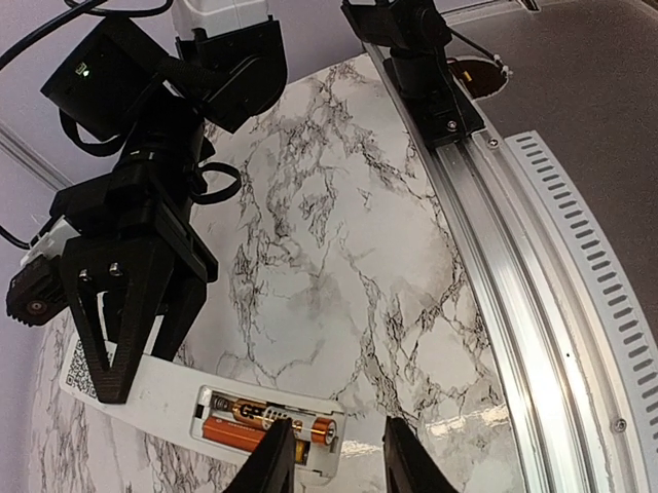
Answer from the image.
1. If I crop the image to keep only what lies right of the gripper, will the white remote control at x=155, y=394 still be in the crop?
No
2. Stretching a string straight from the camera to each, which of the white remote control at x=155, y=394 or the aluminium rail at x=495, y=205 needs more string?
The aluminium rail
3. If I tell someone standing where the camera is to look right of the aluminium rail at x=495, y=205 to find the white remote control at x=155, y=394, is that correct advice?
No
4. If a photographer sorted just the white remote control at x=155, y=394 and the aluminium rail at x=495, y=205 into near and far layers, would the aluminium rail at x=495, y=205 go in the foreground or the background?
The background
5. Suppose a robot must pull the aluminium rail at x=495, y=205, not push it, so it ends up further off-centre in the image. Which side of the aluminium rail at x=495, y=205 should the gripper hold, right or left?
Right
